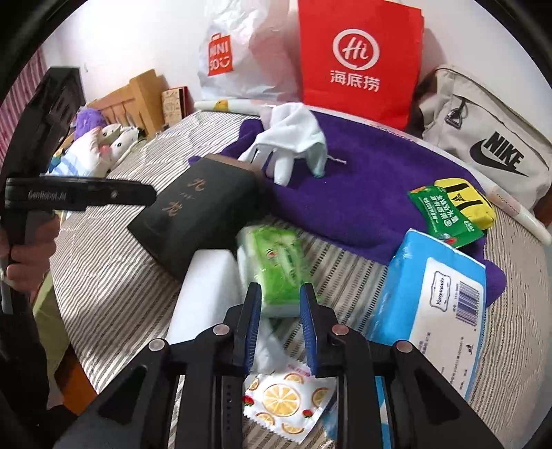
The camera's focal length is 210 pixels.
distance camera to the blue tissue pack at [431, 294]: 0.11 meters
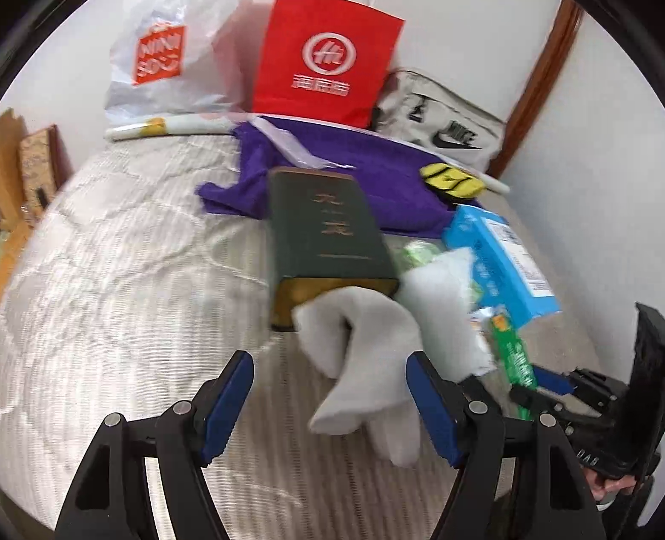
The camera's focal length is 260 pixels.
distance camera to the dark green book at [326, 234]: 0.16 meters
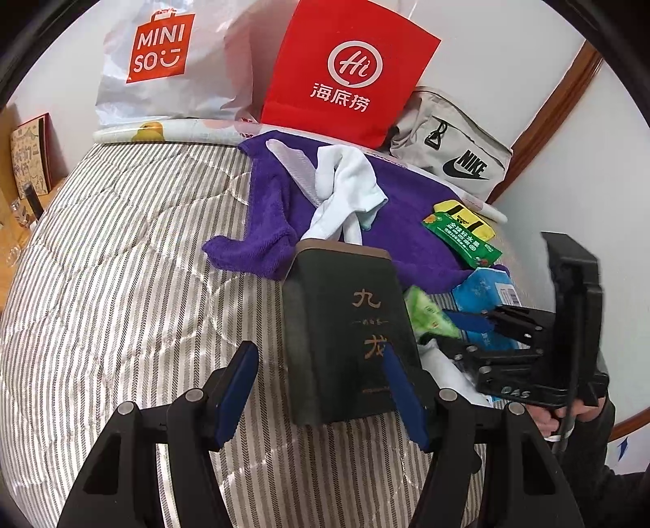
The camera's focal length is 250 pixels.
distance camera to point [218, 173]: 0.27 meters
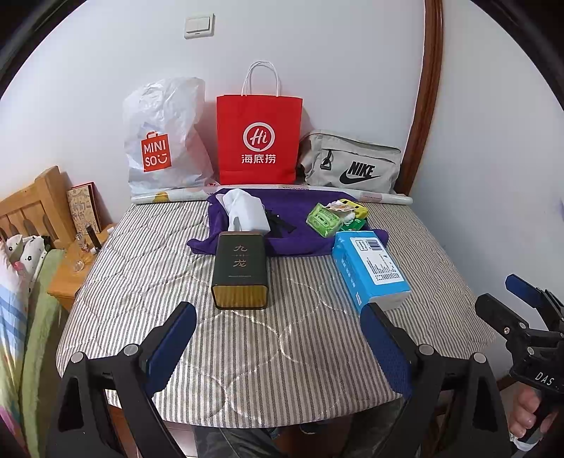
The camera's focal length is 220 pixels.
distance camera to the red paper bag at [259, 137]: 0.54 meters
